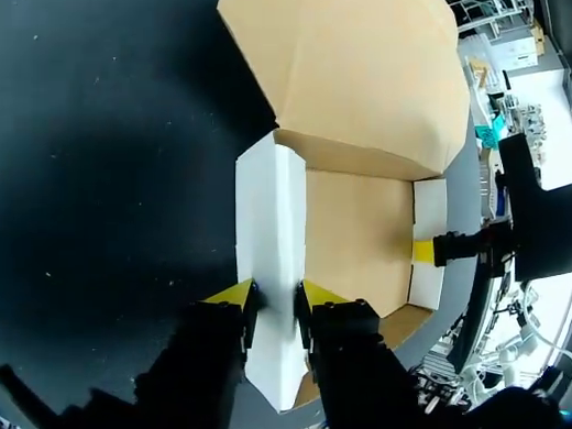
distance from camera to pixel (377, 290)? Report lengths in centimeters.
18.6
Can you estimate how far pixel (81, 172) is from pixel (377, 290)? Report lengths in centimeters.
22.5
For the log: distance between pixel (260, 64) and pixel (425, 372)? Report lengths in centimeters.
199.1
